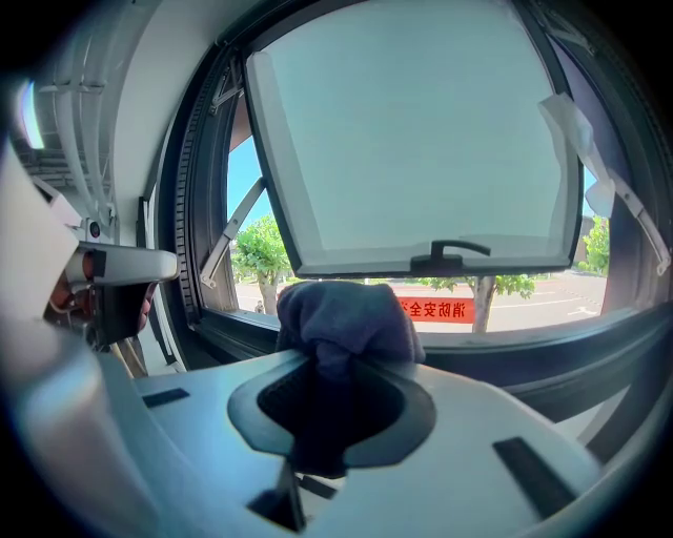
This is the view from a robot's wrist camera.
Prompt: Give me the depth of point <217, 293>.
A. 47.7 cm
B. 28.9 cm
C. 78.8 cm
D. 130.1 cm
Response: B.

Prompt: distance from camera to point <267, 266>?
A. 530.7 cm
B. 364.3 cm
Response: B.

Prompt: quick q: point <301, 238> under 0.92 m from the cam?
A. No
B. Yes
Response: B.

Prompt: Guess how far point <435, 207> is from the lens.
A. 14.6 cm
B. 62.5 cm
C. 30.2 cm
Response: C.

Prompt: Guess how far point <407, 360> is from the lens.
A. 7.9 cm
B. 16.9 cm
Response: A.

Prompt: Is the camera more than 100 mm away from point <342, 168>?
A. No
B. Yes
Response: B.

